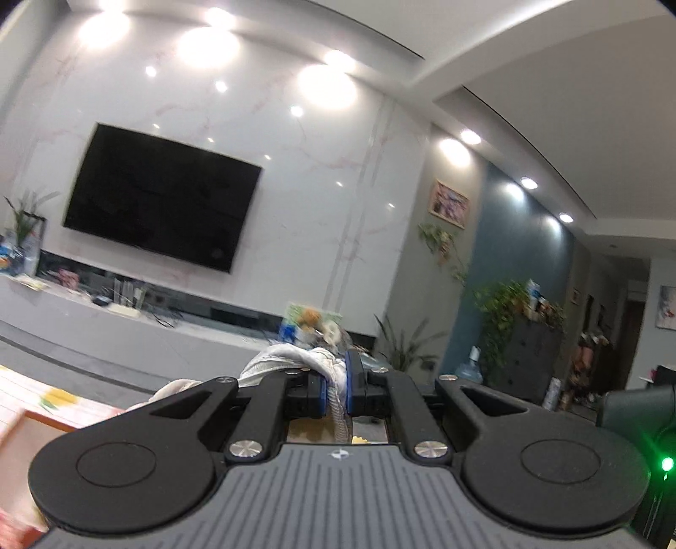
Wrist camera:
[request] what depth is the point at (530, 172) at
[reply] About 251.3 cm
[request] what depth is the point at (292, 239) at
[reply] About 201.1 cm
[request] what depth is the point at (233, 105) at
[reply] About 174.5 cm
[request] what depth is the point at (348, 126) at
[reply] About 206.3 cm
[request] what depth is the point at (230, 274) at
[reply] About 188.8 cm
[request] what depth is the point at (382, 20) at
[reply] About 157.2 cm
